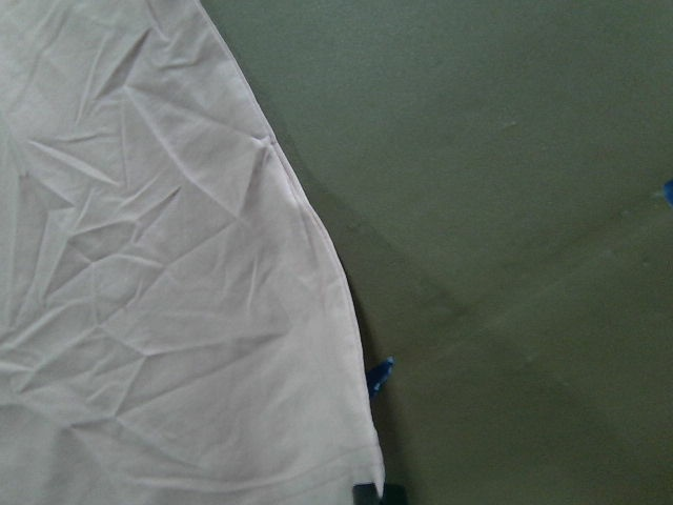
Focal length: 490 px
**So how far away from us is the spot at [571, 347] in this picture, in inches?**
I'd estimate 7 in.

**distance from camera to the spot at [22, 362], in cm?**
23 cm, roughly.

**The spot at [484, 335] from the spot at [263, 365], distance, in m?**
roughly 0.09 m

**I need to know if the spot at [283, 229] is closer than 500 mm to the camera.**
Yes.

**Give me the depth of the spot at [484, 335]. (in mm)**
It's 191 mm away.

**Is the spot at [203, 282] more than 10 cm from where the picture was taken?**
Yes.

